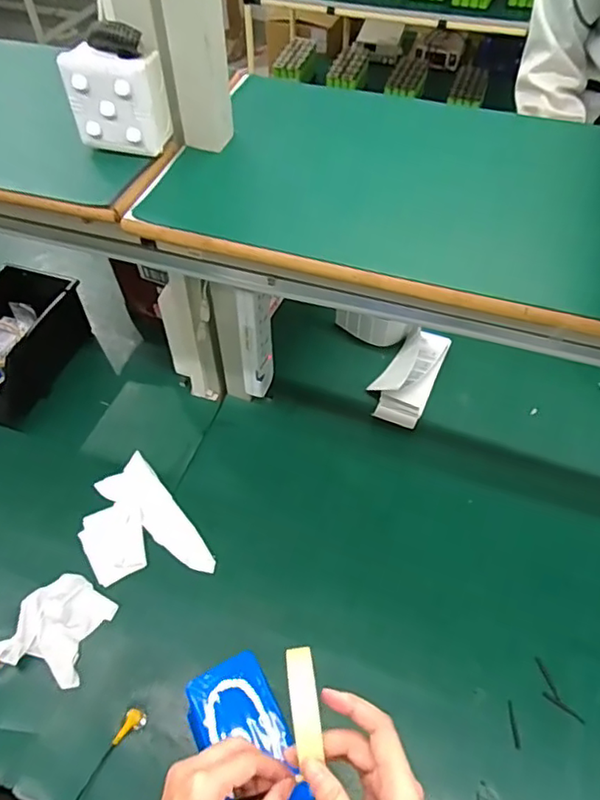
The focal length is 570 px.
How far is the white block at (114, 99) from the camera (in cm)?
55.9
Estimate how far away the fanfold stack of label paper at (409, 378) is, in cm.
97.0
